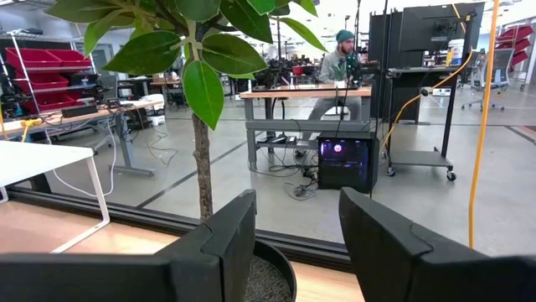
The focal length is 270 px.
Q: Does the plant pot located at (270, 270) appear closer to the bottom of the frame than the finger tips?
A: yes
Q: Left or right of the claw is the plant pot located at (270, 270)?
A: left
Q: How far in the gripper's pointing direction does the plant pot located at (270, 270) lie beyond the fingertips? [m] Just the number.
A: 0.091
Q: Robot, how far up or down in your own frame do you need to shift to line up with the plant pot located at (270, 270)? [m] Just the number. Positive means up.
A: -0.125
